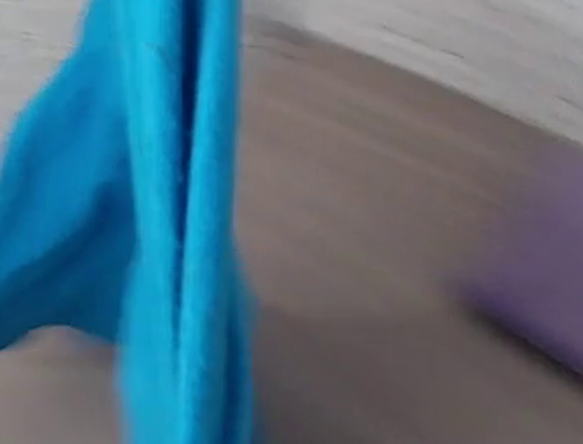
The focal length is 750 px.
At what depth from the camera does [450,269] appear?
63.3 cm

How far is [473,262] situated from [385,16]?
334 mm

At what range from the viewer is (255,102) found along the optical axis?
0.84 metres

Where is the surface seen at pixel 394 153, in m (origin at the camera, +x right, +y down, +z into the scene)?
(0.103, -0.070, 0.740)

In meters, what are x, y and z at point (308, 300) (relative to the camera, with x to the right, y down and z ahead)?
(0.014, 0.067, 0.636)

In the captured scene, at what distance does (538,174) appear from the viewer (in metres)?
0.69

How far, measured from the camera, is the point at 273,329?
0.62 m

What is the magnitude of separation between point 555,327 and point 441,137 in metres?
0.26

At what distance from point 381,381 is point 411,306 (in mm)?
75

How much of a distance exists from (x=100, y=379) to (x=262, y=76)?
0.42 meters

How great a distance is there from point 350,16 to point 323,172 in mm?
236

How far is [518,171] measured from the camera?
2.287 feet

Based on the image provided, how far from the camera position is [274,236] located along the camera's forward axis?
2.282 feet

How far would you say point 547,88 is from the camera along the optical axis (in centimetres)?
71.2

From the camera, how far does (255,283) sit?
2.169 feet

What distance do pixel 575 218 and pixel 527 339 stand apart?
0.12 meters

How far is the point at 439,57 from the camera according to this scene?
0.80 meters

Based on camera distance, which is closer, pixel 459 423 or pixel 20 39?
pixel 459 423

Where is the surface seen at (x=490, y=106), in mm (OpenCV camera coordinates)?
(215, -127, 768)
